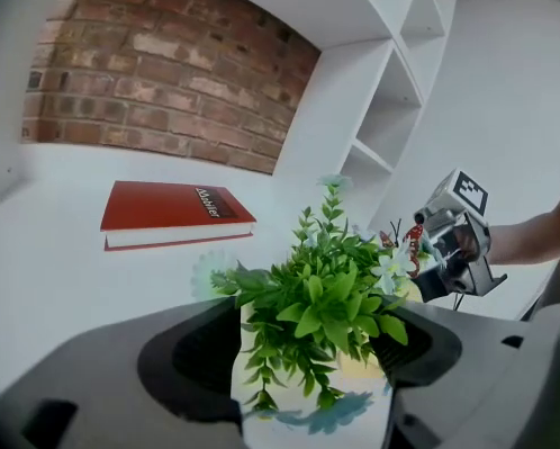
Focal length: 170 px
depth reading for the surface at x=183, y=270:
0.22 meters
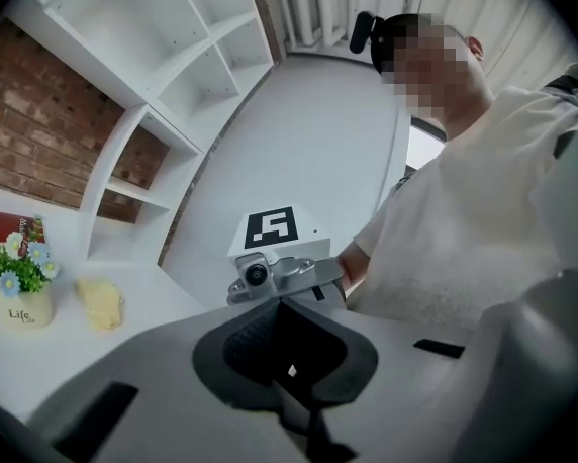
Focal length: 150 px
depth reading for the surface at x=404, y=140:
0.73 meters
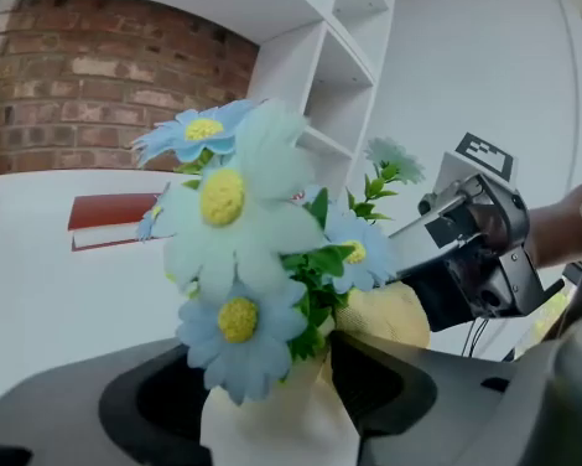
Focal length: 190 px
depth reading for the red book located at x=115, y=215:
0.23 meters
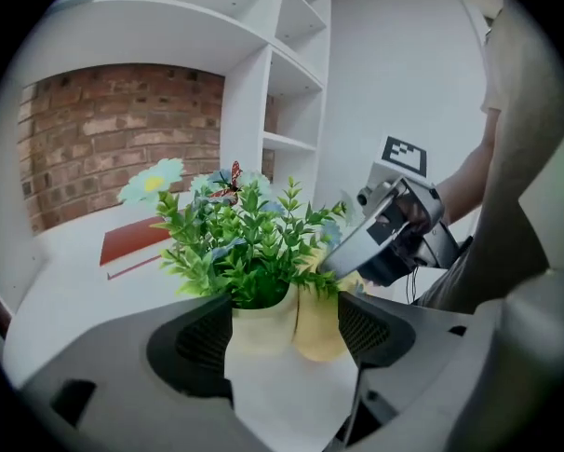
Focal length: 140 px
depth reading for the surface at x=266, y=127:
0.63 meters
